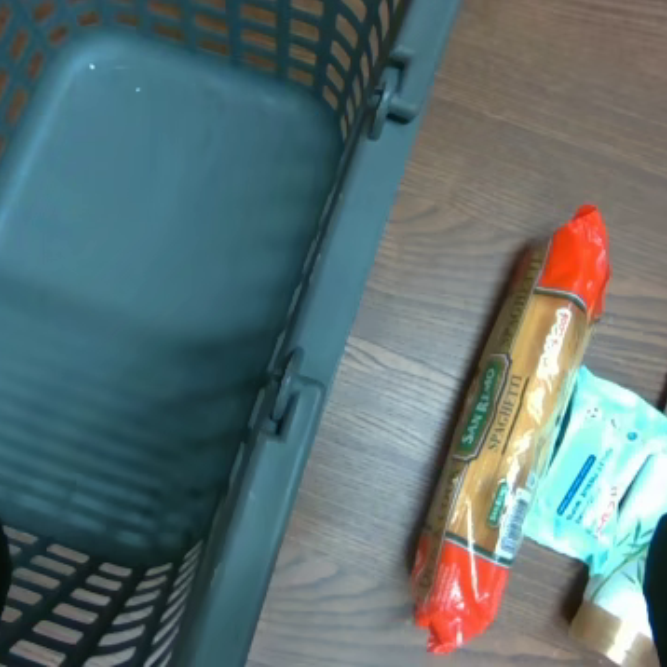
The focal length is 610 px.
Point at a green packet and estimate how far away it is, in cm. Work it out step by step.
Pixel: (615, 431)
Edge pixels: (551, 549), (629, 392)
Span in the image = √((629 − 551)² + (549 − 392)²) = 175 px
Real span ≈ 12.5 cm
Distance = focal length × real span ÷ span in the image = 610 × 12.5 ÷ 175 = 43.6 cm
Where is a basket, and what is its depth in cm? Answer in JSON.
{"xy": [60, 189], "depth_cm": 44.2}
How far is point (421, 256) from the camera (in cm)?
47.1
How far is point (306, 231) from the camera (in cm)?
44.4
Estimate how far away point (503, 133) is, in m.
0.491
